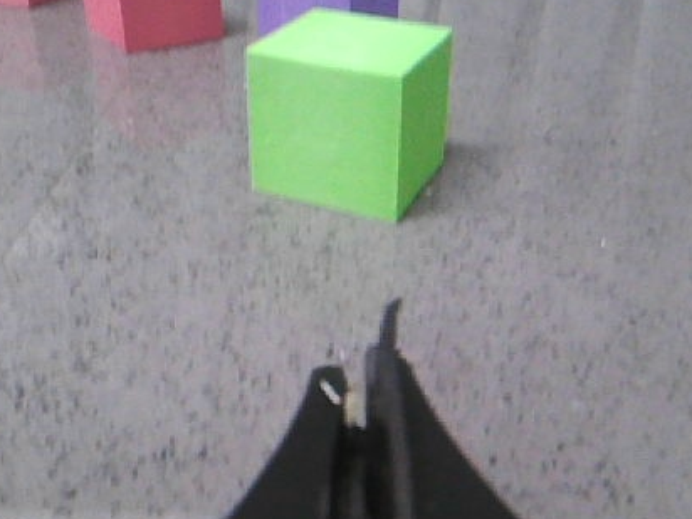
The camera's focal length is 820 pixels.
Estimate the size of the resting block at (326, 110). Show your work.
Real size ≈ 8.1 cm
Edges: (249, 99), (445, 127)
Apparent size = √((445 - 249)² + (127 - 99)²) = 198 px
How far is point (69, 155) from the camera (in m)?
0.353
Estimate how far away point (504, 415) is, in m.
0.220
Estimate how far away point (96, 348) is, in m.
0.242
